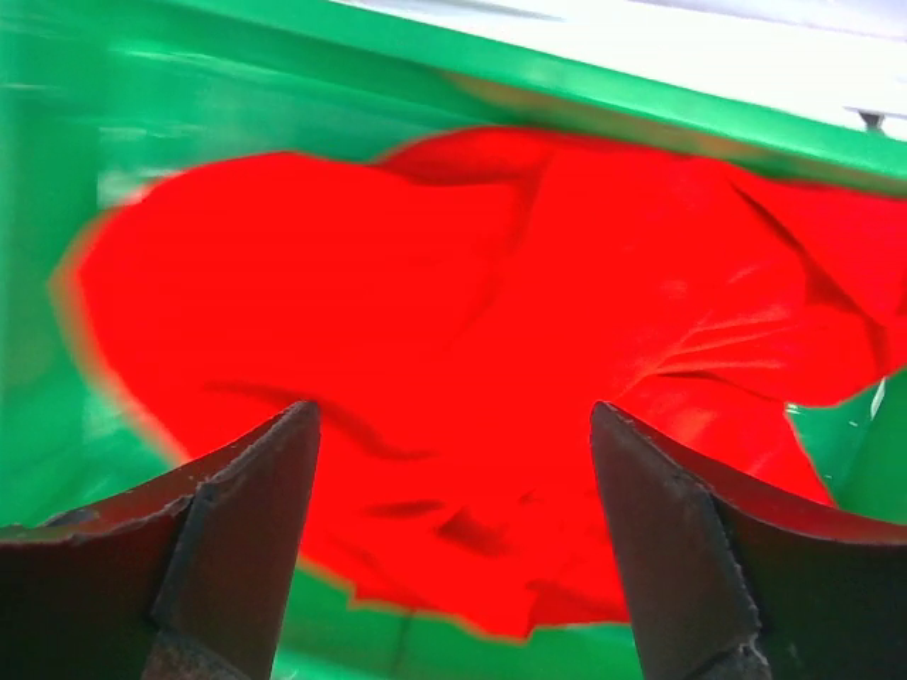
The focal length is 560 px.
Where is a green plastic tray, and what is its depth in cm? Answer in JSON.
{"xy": [124, 92], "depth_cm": 22.7}
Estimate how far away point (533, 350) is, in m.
0.203
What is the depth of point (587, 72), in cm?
16.3
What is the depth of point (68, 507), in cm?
26.1
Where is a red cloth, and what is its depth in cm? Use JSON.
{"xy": [474, 286], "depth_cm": 20.4}
